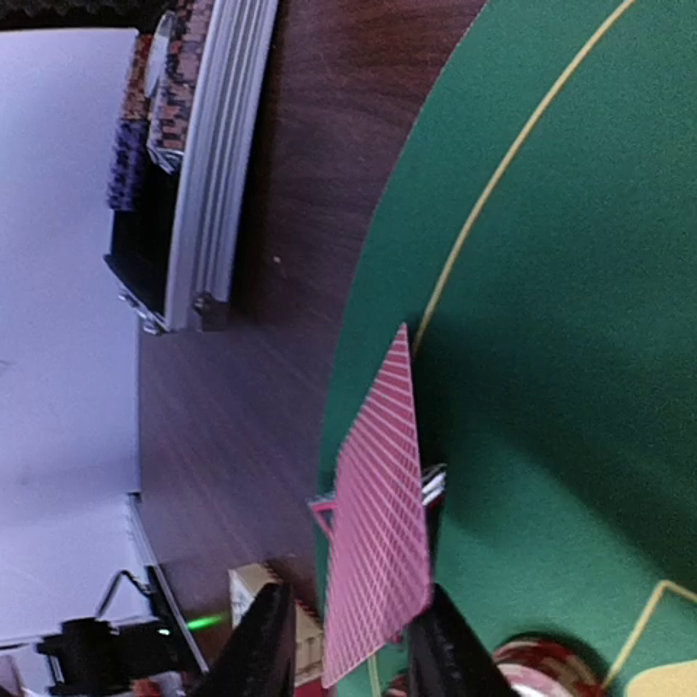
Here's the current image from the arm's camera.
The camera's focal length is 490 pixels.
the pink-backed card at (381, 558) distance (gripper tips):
0.015 meters.
